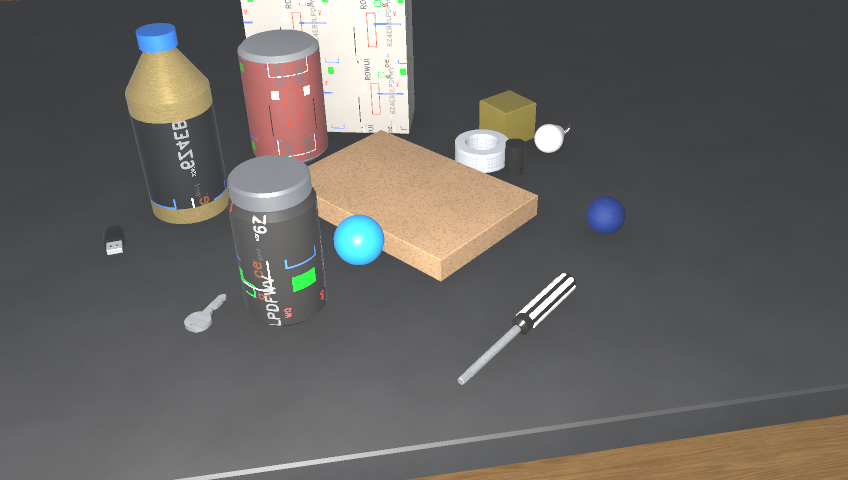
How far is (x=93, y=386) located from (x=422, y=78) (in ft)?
1.767

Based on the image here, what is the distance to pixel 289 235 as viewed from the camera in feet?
1.830

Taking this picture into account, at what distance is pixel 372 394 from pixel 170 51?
1.048 ft

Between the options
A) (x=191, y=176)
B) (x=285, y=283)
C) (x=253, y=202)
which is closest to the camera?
(x=253, y=202)

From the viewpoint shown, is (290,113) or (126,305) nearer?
(126,305)

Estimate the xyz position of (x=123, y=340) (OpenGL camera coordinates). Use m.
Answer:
(-0.214, -0.072, -0.597)

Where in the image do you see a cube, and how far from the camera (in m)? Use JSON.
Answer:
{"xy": [508, 115], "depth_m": 0.798}

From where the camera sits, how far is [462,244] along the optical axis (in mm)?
650

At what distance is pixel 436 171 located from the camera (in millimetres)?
744

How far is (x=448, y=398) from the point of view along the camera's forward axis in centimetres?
54.3

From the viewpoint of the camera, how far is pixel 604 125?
0.856 meters

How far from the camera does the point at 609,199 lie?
0.679 m

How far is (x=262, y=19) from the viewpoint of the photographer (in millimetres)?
793

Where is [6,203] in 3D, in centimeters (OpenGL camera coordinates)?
(-37.5, 3.3, -75.4)

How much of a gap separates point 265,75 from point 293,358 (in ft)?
0.942

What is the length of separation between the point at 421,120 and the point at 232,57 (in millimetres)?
294

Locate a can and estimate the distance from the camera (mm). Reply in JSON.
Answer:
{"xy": [284, 94], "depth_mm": 755}

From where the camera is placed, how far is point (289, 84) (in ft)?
2.465

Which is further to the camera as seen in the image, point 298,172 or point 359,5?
point 359,5
